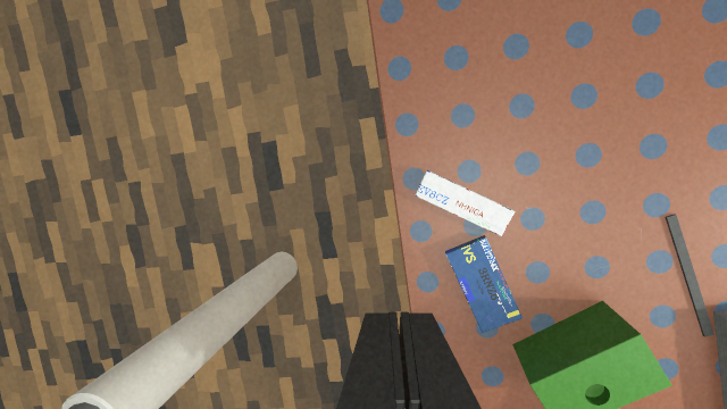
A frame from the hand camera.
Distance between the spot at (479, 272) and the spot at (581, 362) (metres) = 0.112 m
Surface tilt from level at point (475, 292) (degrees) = 0°
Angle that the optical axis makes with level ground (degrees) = 77°
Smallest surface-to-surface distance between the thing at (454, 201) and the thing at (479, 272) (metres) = 0.007 m
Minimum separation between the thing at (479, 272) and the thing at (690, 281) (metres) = 0.153 m
